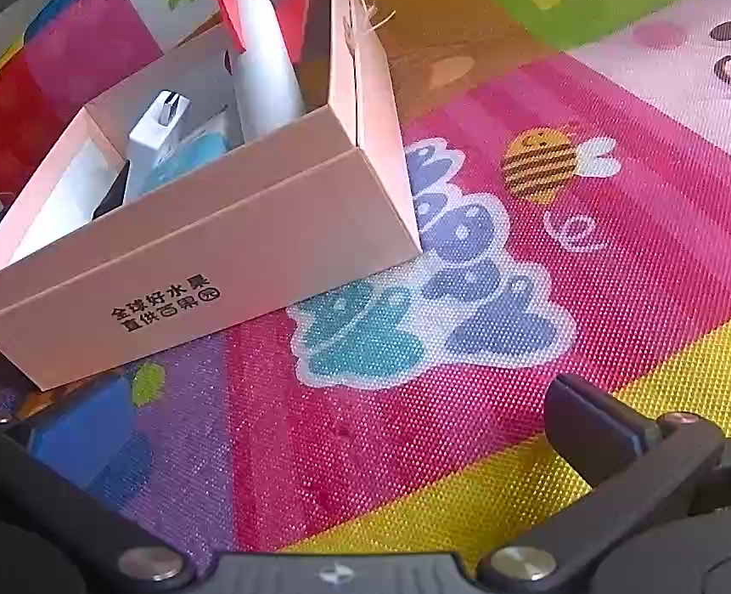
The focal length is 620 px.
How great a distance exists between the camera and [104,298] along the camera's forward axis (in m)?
0.240

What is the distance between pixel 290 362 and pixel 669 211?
14.0 centimetres

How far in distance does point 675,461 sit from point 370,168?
14.8 cm

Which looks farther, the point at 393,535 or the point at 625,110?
the point at 625,110

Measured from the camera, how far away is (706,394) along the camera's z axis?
0.141m

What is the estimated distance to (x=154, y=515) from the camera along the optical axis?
195 mm

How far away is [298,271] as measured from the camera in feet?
0.766

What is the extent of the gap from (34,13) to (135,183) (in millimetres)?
902

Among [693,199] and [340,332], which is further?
[340,332]

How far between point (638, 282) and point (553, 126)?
4.06 inches

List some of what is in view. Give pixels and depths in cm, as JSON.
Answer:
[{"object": "white tube", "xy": [263, 62], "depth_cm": 26.5}, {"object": "pink box", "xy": [193, 266], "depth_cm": 23.0}]

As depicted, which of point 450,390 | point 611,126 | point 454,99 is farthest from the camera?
point 454,99

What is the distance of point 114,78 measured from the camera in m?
0.419

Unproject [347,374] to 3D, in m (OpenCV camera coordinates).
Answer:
(-0.006, 0.025, 0.205)

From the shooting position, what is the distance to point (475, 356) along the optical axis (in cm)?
18.6

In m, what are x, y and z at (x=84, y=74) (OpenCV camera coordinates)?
(-0.211, -0.163, 0.420)

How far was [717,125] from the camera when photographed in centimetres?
21.3

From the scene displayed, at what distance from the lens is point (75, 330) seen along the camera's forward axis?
25.2 cm
